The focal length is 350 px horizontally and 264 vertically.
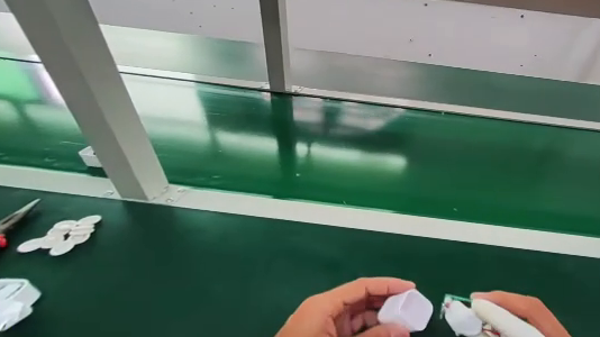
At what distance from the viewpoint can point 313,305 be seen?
0.35m

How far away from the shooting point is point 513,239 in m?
0.42

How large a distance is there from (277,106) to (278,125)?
0.07 metres

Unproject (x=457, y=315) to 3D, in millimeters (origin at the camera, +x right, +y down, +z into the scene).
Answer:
(128, 159, 302)

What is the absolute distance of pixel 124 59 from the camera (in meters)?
0.99

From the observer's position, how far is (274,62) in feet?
2.72

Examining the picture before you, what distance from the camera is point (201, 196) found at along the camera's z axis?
604mm

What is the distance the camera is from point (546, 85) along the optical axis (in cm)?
93.8

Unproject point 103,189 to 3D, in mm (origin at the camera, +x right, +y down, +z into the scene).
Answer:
(-266, 28, 649)

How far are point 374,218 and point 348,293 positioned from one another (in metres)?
0.17

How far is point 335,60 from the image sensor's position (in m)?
1.46

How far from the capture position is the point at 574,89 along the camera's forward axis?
0.93m

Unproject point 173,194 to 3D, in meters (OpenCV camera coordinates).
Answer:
(-0.170, 0.041, 0.621)

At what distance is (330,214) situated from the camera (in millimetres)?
535
